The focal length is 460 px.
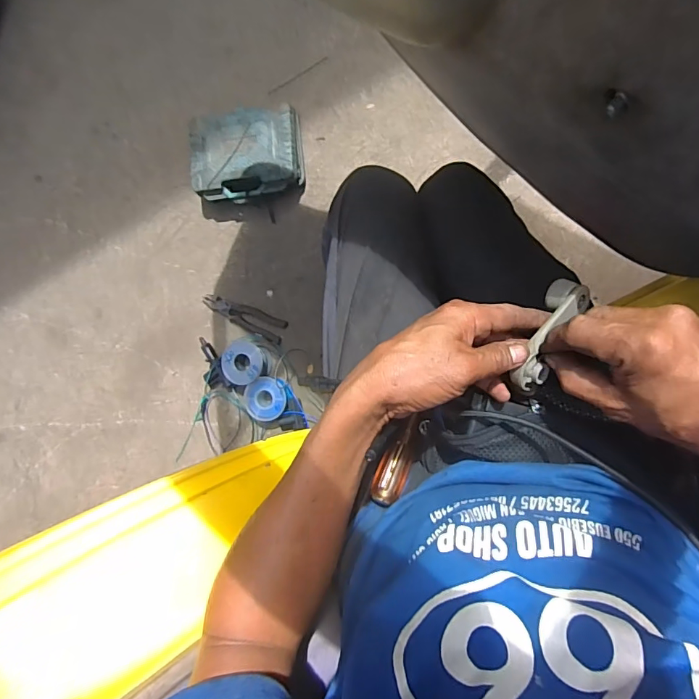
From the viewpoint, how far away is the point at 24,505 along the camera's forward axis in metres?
1.220

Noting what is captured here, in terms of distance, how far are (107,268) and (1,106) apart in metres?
0.499

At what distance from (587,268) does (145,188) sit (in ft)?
3.323

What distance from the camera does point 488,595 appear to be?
0.911 feet

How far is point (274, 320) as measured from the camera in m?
1.067

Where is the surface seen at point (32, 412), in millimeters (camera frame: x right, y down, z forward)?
(-822, 167, 1236)

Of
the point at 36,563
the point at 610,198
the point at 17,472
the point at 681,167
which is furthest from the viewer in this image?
the point at 17,472

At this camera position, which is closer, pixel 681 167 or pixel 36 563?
pixel 681 167

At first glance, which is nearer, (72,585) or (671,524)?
(671,524)

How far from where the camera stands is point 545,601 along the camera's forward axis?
0.261 metres

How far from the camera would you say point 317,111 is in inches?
41.71

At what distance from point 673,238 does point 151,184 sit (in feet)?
3.520

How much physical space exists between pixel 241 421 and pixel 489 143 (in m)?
0.781

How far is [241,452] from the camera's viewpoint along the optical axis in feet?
1.790

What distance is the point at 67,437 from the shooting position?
3.895 feet

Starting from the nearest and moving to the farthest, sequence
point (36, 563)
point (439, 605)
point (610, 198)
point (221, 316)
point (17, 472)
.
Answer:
point (439, 605), point (36, 563), point (610, 198), point (221, 316), point (17, 472)

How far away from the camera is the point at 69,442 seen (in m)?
1.191

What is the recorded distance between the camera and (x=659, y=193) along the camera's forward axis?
434 mm

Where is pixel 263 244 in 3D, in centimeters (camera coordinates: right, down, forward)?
(-19.3, -23.7, 107.2)

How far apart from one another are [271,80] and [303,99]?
0.081m

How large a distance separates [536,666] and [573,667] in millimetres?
19

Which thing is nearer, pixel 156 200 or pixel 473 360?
pixel 473 360

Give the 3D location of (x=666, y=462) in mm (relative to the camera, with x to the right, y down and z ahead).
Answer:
(283, 101, 385)
